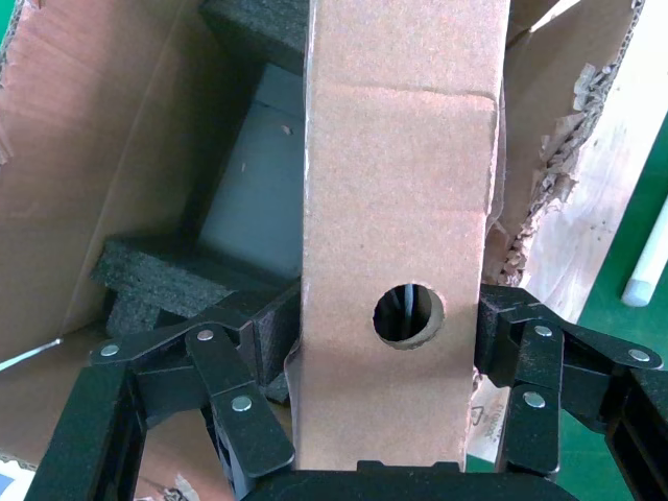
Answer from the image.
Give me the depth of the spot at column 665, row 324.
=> The z-distance from the camera to the spot at column 665, row 324 is 1165 mm.
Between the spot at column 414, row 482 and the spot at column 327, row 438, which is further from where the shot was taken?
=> Of the spot at column 327, row 438 and the spot at column 414, row 482, the one with the larger depth is the spot at column 327, row 438.
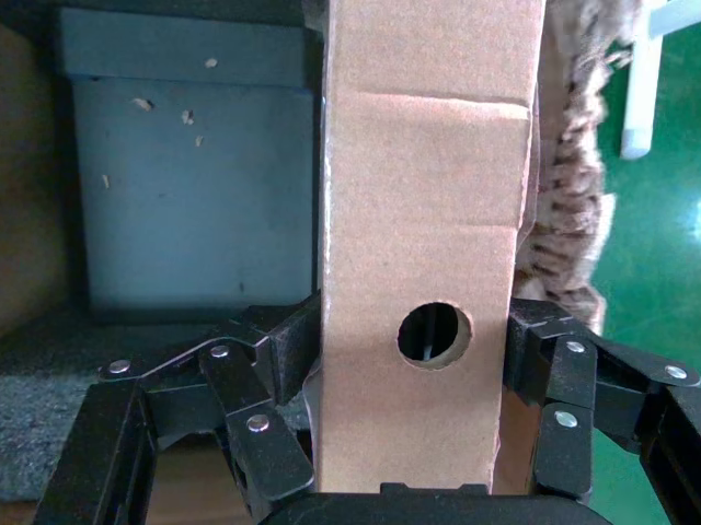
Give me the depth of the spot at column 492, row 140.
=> The z-distance from the camera to the spot at column 492, row 140 is 120 mm.
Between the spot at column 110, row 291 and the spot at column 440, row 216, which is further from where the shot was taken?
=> Of the spot at column 440, row 216 and the spot at column 110, row 291, the one with the larger depth is the spot at column 110, row 291.
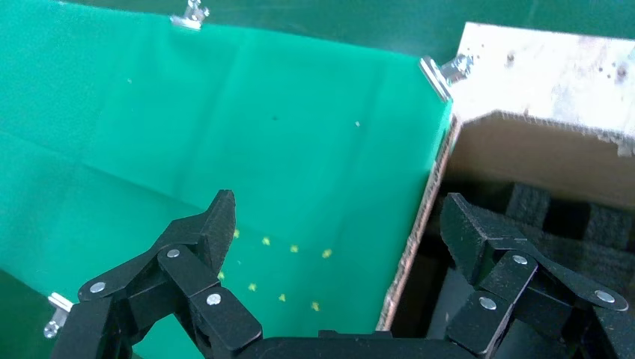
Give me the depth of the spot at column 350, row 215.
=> The z-distance from the camera to the spot at column 350, row 215 is 494 mm.
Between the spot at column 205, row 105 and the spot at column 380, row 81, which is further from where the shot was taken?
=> Of the spot at column 380, row 81 and the spot at column 205, row 105, the one with the larger depth is the spot at column 205, row 105.
